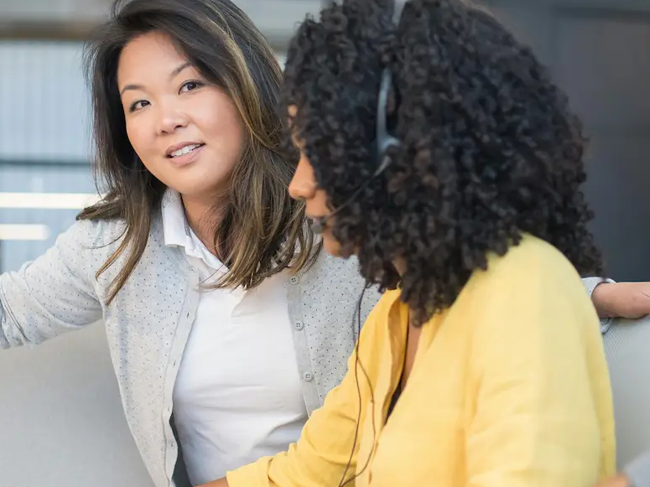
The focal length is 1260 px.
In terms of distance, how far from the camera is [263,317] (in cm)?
192

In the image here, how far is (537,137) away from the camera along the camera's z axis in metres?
1.30

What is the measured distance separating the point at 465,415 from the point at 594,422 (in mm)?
127

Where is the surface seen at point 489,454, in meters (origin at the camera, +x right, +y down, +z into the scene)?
(0.14, 0.18, 1.09)

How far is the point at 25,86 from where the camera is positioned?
4.54 m

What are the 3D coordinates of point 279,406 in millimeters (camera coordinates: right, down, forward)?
(-67, 244, 1881)

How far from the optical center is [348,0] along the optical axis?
1.40 m

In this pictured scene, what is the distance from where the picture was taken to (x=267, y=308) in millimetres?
1924

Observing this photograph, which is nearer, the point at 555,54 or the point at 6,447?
the point at 6,447

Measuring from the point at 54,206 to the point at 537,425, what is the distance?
3700 mm

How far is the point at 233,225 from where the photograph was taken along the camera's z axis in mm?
1929

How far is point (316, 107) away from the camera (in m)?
1.36

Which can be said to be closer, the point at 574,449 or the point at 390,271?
the point at 574,449

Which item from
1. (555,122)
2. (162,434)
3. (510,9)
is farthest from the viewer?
(510,9)

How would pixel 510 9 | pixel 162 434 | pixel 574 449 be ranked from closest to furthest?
1. pixel 574 449
2. pixel 162 434
3. pixel 510 9

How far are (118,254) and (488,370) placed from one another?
0.97 metres

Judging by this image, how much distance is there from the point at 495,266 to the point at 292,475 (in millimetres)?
437

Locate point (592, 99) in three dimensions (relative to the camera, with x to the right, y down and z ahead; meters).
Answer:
(1.11, -0.60, 5.20)

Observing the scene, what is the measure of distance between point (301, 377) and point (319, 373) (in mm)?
27

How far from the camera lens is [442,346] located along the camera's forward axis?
4.10 ft

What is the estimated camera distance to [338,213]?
53.2 inches

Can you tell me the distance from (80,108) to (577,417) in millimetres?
3720

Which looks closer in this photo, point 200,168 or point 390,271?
point 390,271
